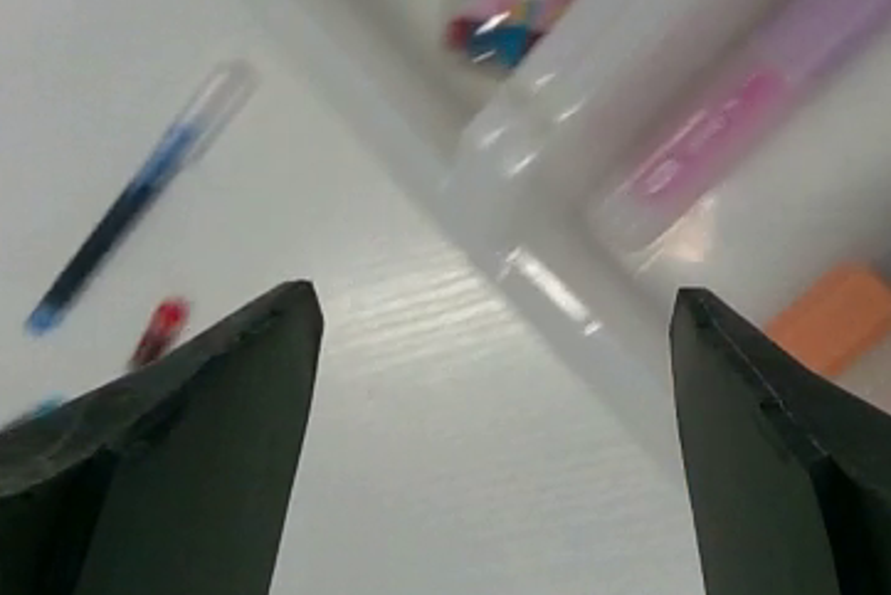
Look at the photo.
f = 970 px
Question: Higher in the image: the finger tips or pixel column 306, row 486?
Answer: In the image, the finger tips appear higher than pixel column 306, row 486.

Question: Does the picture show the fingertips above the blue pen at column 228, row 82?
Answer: No.

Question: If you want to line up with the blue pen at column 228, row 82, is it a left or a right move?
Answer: My answer: left.

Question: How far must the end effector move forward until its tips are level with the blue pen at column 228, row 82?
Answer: The blue pen at column 228, row 82: 187 millimetres.

